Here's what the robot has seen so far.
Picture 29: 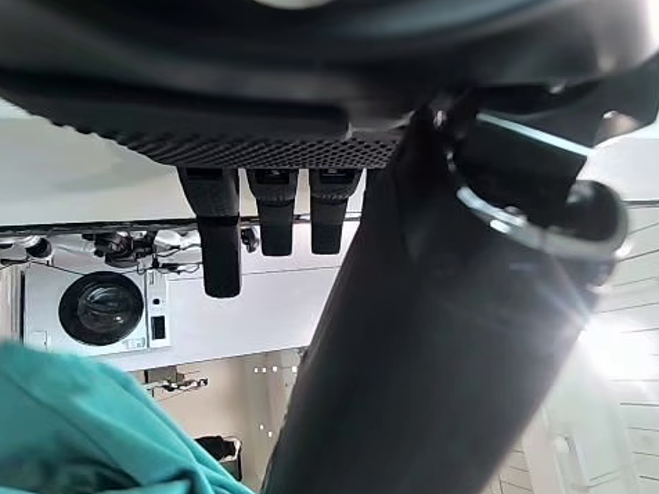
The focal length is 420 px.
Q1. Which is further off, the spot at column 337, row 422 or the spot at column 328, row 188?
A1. the spot at column 328, row 188

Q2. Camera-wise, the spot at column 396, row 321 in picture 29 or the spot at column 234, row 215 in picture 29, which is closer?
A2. the spot at column 396, row 321 in picture 29

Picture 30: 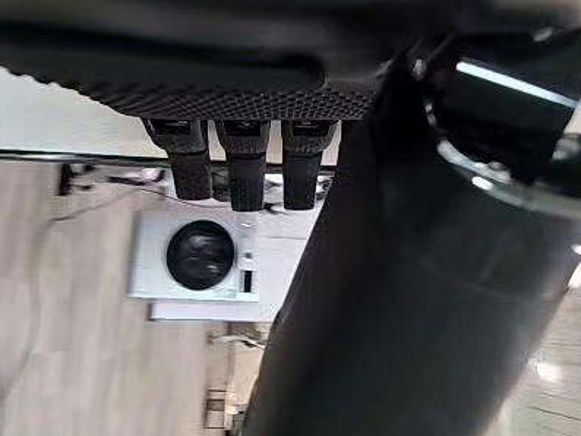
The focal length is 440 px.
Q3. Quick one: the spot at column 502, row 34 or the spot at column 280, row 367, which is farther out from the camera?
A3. the spot at column 280, row 367

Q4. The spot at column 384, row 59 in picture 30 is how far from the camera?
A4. 6.2 centimetres

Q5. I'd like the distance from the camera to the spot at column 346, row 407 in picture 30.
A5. 7.0 centimetres

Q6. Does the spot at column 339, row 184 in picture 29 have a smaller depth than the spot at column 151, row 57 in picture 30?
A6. no

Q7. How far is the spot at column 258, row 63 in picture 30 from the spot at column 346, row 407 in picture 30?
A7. 5.4 centimetres

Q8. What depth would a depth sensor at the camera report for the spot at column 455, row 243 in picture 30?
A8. 5.5 centimetres

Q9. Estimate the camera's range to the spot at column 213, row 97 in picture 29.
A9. 6.3 centimetres

